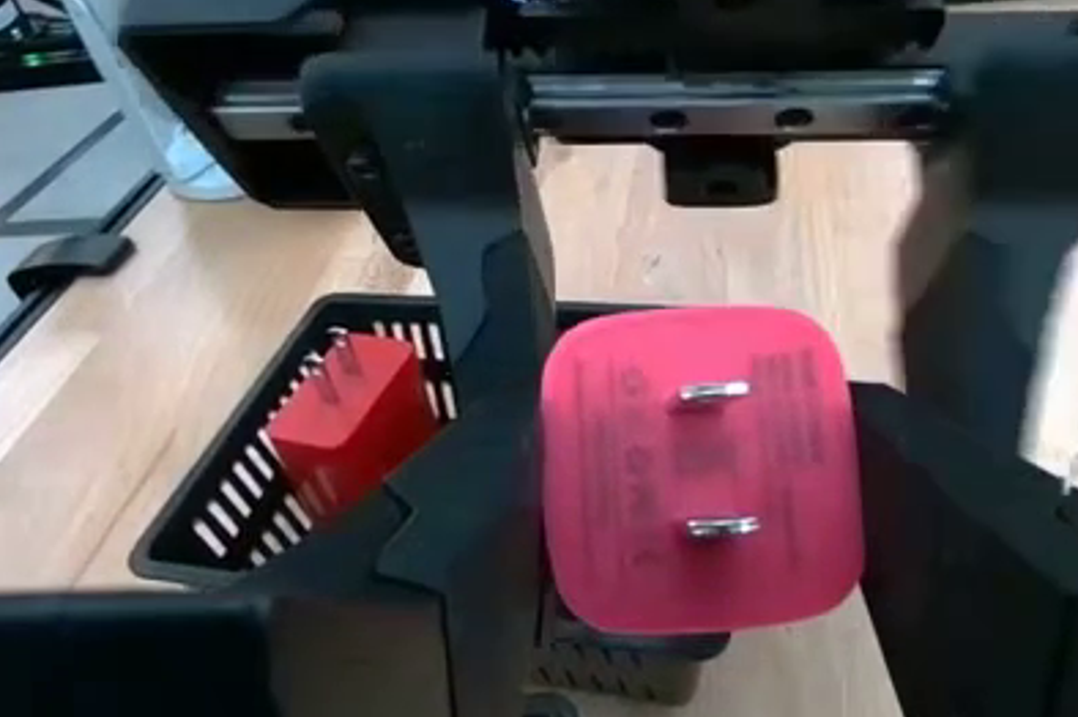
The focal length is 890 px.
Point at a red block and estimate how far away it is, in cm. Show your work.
Position in the image: (354, 422)
Endpoints: (283, 469), (419, 367)
Apparent size = sqrt((419 - 283)^2 + (469 - 367)^2) = 170 px
Physical size ≈ 4.8 cm
Depth = focal length * physical size / apparent size = 890 * 4.8 / 170 = 25.1 cm
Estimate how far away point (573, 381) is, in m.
0.096
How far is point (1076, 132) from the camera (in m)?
0.117
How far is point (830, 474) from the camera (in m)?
0.093
